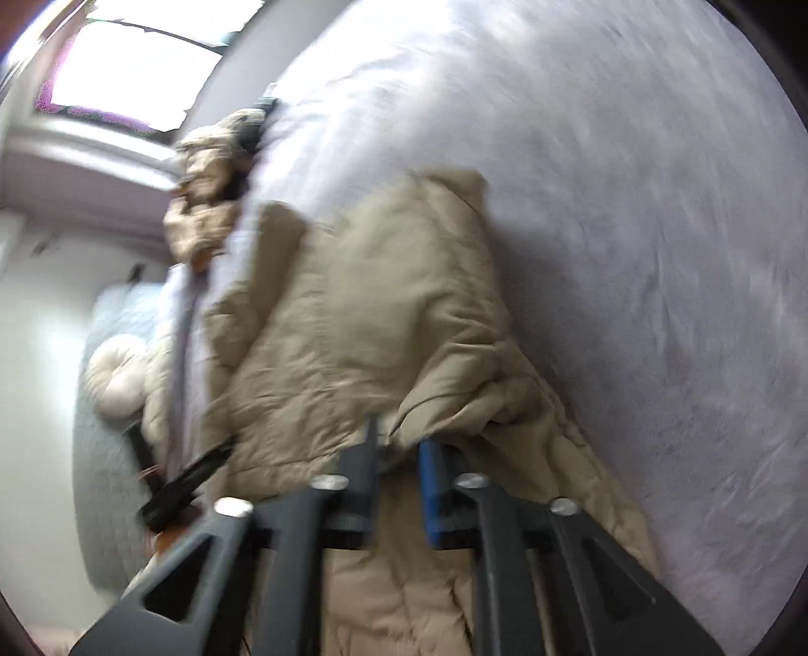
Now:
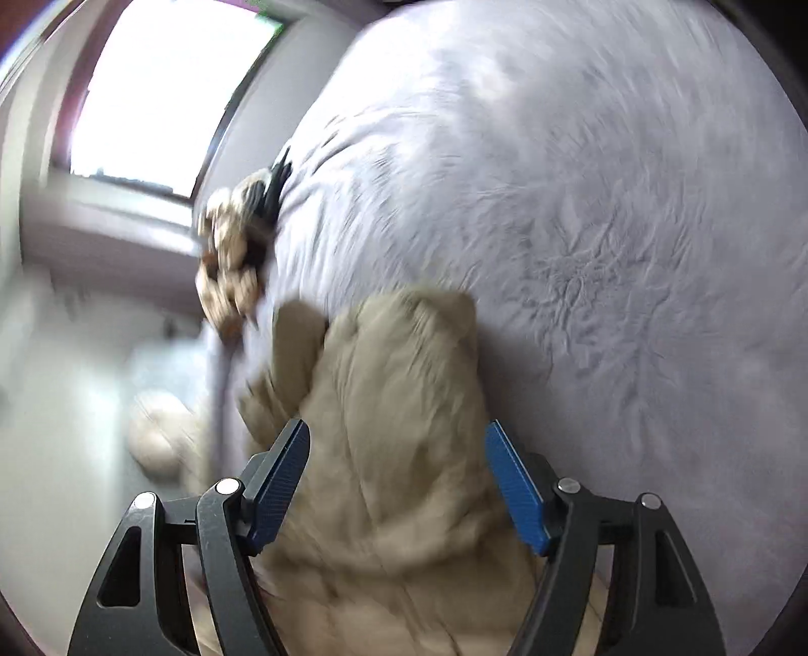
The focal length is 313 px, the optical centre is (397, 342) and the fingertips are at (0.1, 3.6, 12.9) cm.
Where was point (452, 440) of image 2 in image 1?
[464, 298]
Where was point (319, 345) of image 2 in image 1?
[295, 252]
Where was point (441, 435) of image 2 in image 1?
[450, 291]
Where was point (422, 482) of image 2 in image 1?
[414, 363]
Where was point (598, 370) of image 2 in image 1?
[615, 258]
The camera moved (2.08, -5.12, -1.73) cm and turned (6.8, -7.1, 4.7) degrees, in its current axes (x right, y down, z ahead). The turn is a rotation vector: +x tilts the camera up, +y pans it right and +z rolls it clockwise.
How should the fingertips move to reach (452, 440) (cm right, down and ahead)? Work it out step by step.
In image 1: (464, 298)
Lens distortion: small
Corrected for the turn = (464, 298) rotated by (-6.8, 7.1, -4.7) degrees = (502, 328)
Parallax in y = 328 - 440 = -112 px
Pixels from centre = 328 - 342 = -14 px
Depth = (focal length × move down - pixels from centre × move ahead) / parallax = (313 × (-5.12) - (-14) × (-1.73)) / (-112) = (-1602.56 - 24.22) / (-112) = -1626.78 / (-112) = 14.5 cm
Right of the camera ≈ 2.7 cm
Down from the camera ≈ 4.8 cm
Offset = (right, down, depth) - fingertips = (2.7, 4.8, 14.5) - (0.1, 3.6, 12.9) = (2.6, 1.2, 1.6) cm
Between the fingers? maybe
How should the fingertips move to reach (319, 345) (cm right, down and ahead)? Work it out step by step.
In image 1: (295, 252)
Lens distortion: too large to triangulate
Depth by eye ≈ 30.5 cm
Right of the camera ≈ -7.8 cm
Down from the camera ≈ 0.3 cm
Offset = (right, down, depth) - fingertips = (-7.8, 0.3, 30.5) - (0.1, 3.6, 12.9) = (-7.9, -3.3, 17.6) cm
Between the fingers? no
